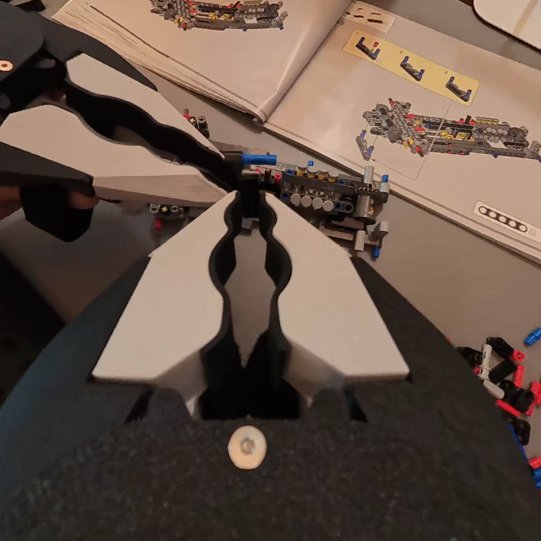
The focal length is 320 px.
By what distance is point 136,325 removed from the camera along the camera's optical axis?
75mm

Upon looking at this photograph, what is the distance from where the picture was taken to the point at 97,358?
0.068 meters

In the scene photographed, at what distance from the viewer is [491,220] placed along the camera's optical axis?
269 mm

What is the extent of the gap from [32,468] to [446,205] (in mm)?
299

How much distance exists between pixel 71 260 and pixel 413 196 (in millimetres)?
288

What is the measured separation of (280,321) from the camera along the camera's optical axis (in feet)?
0.255

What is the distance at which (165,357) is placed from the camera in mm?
69

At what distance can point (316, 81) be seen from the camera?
0.287m

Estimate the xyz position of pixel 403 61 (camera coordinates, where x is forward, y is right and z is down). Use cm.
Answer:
(29.7, 13.0, -20.9)

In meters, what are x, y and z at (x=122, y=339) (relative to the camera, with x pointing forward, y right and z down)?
(0.072, -0.034, 0.015)

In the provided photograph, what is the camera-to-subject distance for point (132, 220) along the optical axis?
0.841 feet

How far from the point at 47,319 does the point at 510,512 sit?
261 mm

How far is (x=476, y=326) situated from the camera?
255 millimetres

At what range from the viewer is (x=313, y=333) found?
0.076 m

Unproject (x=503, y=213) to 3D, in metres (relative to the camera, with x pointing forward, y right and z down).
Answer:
(0.271, 0.192, -0.050)
